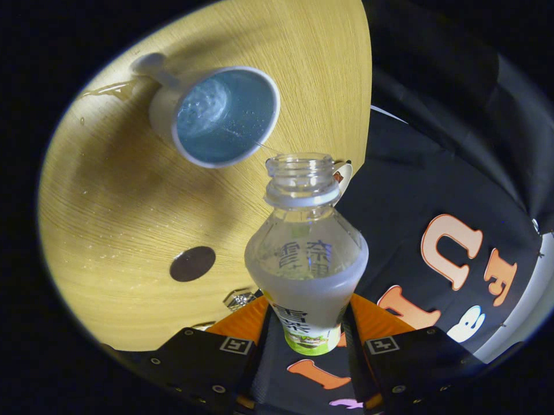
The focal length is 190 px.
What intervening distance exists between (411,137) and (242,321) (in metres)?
1.05

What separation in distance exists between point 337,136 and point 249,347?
0.49 m

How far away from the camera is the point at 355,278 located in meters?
0.08

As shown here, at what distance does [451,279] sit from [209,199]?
826mm

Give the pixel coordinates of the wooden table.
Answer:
[111,219]

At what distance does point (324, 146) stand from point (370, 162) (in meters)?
0.45

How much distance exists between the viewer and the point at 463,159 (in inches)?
22.37

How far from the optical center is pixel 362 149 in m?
0.60

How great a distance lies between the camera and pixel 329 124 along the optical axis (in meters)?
0.37

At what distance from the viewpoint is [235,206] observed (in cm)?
34.5

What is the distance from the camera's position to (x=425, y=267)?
0.49 metres

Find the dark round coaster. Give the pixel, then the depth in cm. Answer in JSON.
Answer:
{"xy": [193, 263], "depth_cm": 33.0}

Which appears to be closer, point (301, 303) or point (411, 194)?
point (301, 303)

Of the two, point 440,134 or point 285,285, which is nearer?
point 285,285

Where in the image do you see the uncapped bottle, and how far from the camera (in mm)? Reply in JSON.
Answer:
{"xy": [307, 254], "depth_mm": 77}

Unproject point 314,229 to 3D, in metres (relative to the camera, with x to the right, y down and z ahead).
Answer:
(0.016, 0.011, 0.081)

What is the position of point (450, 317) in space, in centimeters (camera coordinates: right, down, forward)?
(63.5, 49.1, 35.5)

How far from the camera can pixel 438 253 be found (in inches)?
19.48

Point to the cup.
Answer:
[214, 115]

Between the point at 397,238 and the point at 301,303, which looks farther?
the point at 397,238

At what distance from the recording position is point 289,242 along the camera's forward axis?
0.08 metres
